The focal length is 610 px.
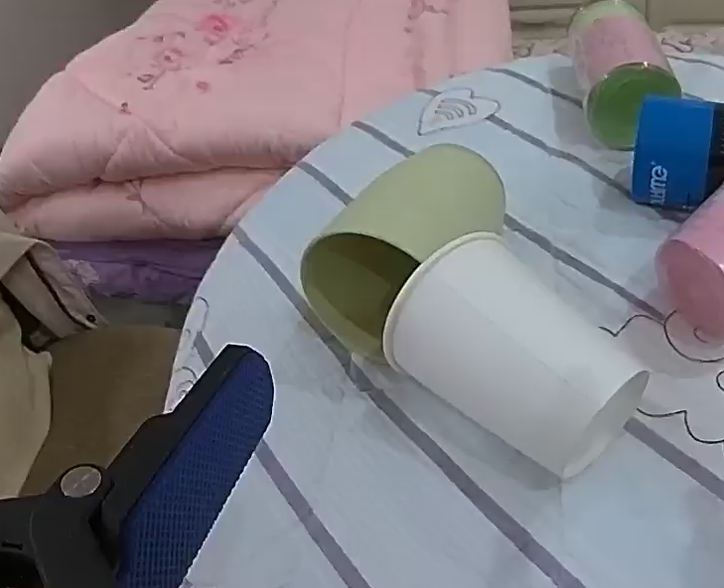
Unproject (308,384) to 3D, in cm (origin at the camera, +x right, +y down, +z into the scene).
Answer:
(-2.7, 4.4, 29.2)

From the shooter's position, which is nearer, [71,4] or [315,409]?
[315,409]

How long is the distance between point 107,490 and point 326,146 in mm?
397

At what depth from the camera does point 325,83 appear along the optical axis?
36.36 inches

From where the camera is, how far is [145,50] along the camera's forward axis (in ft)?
3.56

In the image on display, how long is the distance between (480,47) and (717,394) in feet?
3.26

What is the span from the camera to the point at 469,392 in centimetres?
22.2

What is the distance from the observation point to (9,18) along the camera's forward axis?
2102mm

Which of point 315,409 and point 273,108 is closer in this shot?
point 315,409

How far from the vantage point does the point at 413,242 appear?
0.810 feet

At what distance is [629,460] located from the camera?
224 millimetres

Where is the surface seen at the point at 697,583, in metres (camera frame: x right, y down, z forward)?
(0.109, 0.111, 0.179)

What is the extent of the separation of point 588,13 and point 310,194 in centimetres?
24.8

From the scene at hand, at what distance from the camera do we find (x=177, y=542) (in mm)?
87

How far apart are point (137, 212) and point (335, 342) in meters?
0.77

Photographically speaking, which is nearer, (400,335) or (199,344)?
(400,335)

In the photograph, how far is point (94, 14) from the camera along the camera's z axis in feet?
8.80
